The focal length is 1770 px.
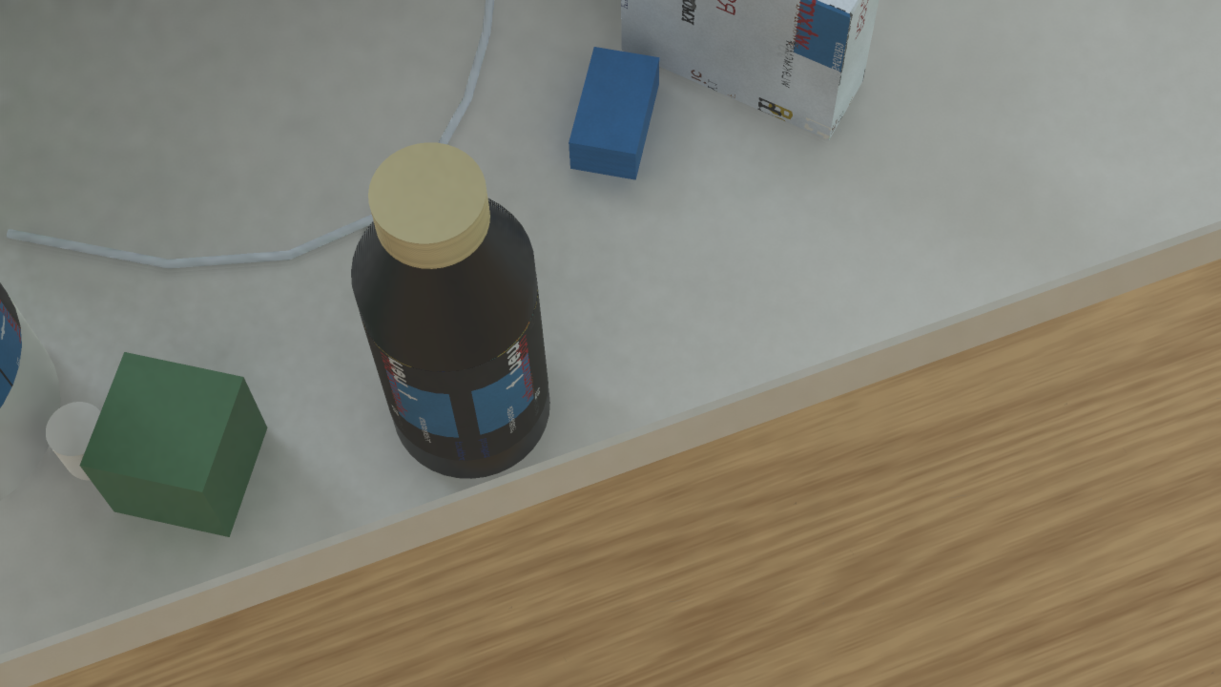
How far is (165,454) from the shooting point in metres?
0.519

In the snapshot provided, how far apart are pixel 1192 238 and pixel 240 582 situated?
13.03 inches

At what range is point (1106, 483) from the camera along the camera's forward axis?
1.343 metres

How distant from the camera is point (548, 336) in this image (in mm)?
577

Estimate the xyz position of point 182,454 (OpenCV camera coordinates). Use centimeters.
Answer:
(-12.6, 3.3, 51.9)

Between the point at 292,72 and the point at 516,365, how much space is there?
182 millimetres

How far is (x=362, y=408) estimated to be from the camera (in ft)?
1.857

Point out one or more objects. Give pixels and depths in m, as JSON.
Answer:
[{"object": "cube", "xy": [175, 444], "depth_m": 0.520}]

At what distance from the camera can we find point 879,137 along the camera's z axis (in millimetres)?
609

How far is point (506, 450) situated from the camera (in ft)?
1.783

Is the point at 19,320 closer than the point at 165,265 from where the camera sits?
Yes

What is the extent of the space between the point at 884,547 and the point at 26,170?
849mm

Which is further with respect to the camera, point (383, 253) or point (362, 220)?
point (362, 220)

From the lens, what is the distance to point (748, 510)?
1337 mm

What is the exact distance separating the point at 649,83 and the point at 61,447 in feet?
0.739

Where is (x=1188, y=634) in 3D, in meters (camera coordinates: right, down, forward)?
(0.421, 0.212, 1.290)

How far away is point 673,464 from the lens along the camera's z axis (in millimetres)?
1355
